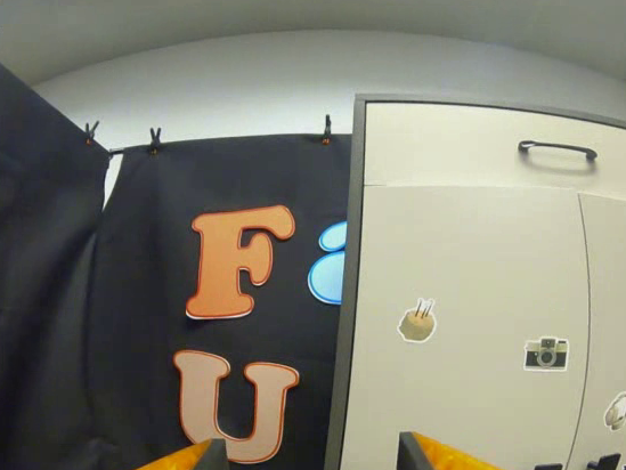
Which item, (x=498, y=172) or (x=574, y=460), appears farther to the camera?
(x=498, y=172)

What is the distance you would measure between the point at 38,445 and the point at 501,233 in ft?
3.548

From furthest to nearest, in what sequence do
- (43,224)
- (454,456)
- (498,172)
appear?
(43,224) > (498,172) > (454,456)

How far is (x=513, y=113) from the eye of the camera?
43.6 centimetres

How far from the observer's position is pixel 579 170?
0.385 meters

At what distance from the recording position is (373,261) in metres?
0.398

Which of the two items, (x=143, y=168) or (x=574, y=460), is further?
(x=143, y=168)

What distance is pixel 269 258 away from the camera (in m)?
0.855

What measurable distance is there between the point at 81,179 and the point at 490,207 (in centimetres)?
118.5

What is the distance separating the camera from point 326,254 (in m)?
0.833

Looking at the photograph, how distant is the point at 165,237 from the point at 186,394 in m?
0.465

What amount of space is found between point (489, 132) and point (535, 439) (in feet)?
1.418

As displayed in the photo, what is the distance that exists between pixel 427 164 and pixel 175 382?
77.4cm

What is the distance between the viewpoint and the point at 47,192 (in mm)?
873

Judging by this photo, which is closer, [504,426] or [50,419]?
[504,426]

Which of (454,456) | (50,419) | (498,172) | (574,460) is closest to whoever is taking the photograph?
(454,456)

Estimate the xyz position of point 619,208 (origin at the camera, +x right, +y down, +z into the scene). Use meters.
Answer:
(0.390, -0.054, 0.343)

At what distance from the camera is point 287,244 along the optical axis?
86.6 centimetres

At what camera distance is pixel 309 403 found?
69.5cm

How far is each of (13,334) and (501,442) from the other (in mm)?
1003

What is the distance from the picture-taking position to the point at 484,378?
1.076 ft

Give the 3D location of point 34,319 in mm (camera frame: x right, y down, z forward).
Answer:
(-722, 224, 717)

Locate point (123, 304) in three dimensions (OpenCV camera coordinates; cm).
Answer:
(-51.4, 20.0, 87.6)
